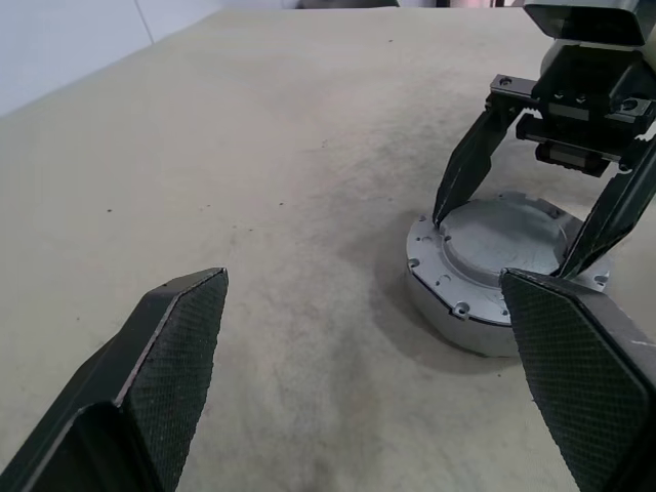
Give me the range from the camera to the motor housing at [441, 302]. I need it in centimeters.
Close to 18.7 cm.
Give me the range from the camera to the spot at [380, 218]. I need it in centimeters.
Close to 27.3 cm.
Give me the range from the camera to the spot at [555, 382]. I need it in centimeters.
Close to 7.9 cm.
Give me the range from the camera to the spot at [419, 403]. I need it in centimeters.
Close to 18.4 cm.
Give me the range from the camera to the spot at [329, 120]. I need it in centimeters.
Close to 38.5 cm.
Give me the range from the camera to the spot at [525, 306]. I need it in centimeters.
Close to 9.2 cm.
